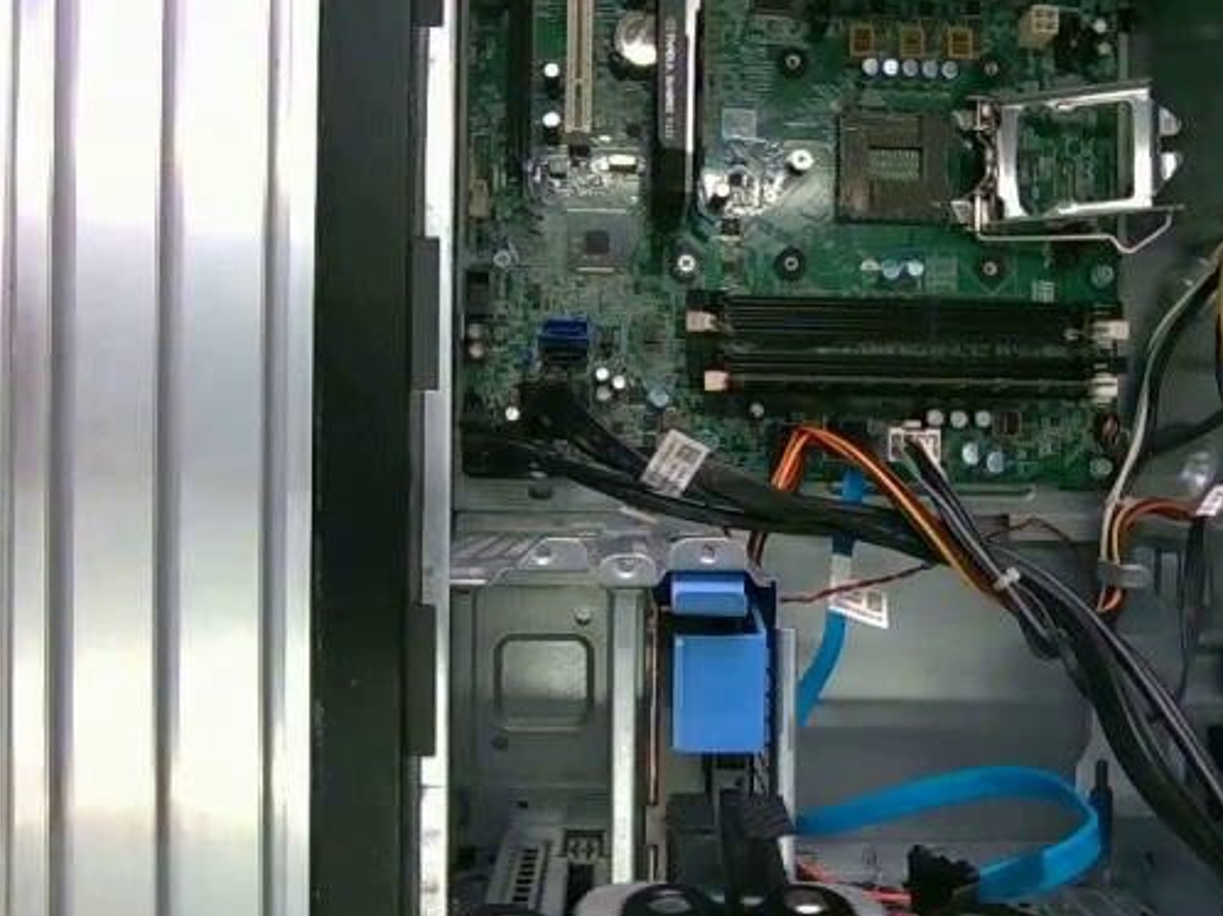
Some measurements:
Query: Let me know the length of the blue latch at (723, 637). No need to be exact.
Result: Somewhere around 40 millimeters.
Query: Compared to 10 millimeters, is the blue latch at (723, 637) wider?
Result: yes
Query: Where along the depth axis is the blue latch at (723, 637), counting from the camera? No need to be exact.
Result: 218 millimeters or so.
